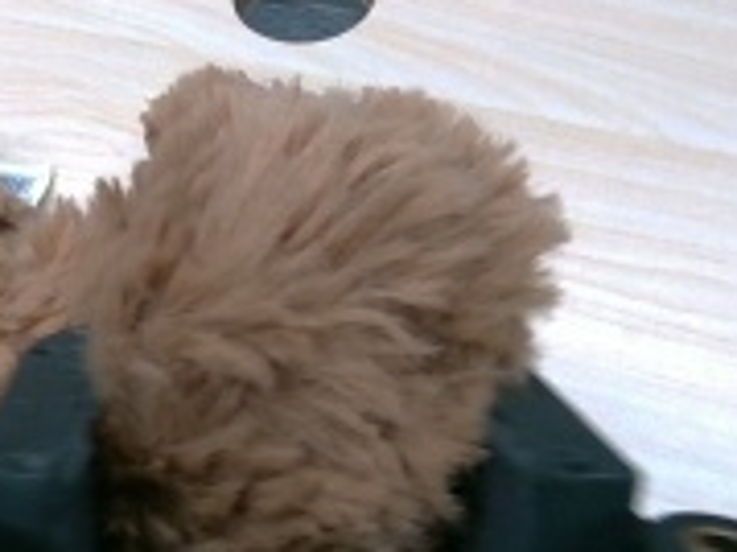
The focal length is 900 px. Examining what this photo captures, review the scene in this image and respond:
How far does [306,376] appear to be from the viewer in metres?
0.081

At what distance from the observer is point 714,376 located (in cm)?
25.0

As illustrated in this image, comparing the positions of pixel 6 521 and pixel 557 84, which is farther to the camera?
pixel 557 84

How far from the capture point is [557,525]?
0.077 metres

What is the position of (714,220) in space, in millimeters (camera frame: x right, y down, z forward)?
(94, -15, 276)

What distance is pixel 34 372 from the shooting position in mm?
87

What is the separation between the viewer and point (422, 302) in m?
0.084

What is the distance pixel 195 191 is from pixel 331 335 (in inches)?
0.76

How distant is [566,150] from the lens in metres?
0.288

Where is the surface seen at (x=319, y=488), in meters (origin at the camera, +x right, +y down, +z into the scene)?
(-0.005, 0.019, 0.080)

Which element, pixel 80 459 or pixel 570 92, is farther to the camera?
pixel 570 92

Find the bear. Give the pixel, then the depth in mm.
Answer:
[323,302], 82 mm

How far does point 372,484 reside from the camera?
8.2 cm

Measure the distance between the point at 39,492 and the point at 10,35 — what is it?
0.282m

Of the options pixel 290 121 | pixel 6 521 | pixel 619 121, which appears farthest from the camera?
pixel 619 121

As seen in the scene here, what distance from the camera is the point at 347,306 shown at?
0.083 m

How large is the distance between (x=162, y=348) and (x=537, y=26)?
0.857 feet
